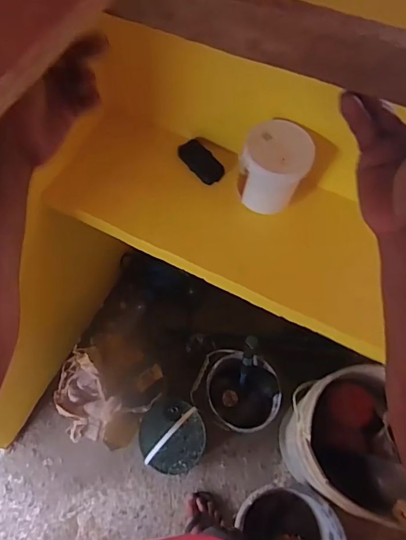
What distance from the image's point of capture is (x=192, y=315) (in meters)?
1.397

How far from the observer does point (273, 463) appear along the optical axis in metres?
1.305

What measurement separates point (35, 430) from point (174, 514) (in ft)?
1.581

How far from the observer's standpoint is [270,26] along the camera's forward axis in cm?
26.7

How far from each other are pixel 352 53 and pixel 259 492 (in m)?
1.104

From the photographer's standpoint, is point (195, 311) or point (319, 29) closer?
point (319, 29)

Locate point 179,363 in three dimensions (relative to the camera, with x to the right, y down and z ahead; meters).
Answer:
(-0.081, 0.302, 1.401)

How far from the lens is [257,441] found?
4.315ft

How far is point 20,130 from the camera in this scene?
0.998 ft

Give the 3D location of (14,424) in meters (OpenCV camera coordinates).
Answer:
(-0.575, 0.465, 1.276)

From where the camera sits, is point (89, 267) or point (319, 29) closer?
point (319, 29)

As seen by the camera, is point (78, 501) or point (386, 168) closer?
point (386, 168)

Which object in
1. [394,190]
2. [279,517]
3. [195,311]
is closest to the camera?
[394,190]

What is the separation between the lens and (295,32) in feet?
0.867

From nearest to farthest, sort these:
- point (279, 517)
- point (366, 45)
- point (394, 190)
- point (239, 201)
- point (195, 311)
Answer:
point (366, 45), point (394, 190), point (239, 201), point (279, 517), point (195, 311)

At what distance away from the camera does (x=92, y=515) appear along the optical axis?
1.229m

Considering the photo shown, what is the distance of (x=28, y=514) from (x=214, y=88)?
1248 millimetres

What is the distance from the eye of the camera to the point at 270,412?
1.228 m

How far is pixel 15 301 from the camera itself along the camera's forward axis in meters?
0.330

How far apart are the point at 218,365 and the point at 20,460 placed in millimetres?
667

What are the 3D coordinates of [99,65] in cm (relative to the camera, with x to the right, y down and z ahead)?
(-20.7, -40.8, 77.7)

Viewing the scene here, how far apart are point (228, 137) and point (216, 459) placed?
94.7 cm

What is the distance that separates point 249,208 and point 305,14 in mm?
532
